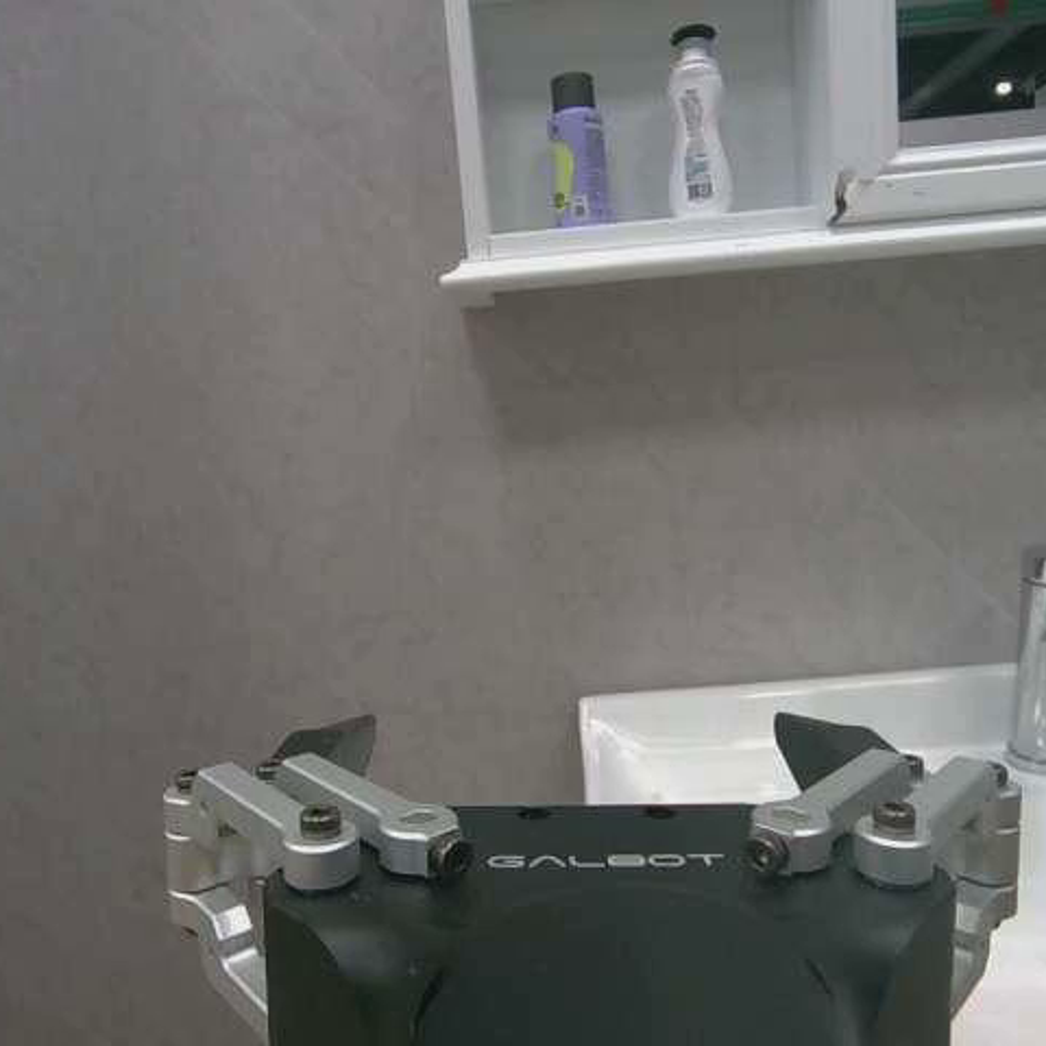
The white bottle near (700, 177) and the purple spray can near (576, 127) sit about 4.1 inches from each other.
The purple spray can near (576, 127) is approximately 1.6 inches in width.
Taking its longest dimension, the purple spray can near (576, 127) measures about 4.5 inches.
